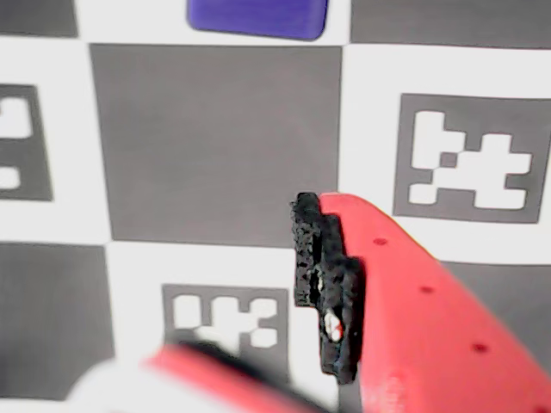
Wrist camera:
Need depth of the point at (233, 206) from the camera. No need to be exact.
26 cm
Give the depth of the point at (231, 131) relative to the camera. No need to be exact.
25 cm
Which object lies further away from the lens, the point at (111, 362) or the point at (485, 153)?
the point at (111, 362)
Range to the point at (186, 170)? No need to be exact.
26 cm
Estimate the real-world distance between the point at (231, 131) and the point at (233, 206). No need to be exact.
4 cm
